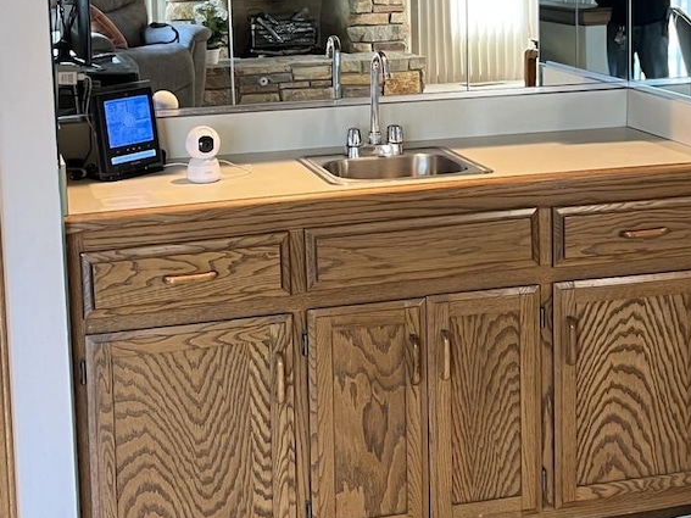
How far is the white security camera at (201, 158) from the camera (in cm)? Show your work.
Opposite edges: (202, 126), (204, 184)
Actual size ≈ 13.8 cm
Size in the image = √((204 - 202)² + (184 - 126)²) = 58 px
Focal length ≈ 1300 px
Depth = focal length · actual size / size in the image = 1300 · 13.8 / 58 = 309.3 cm
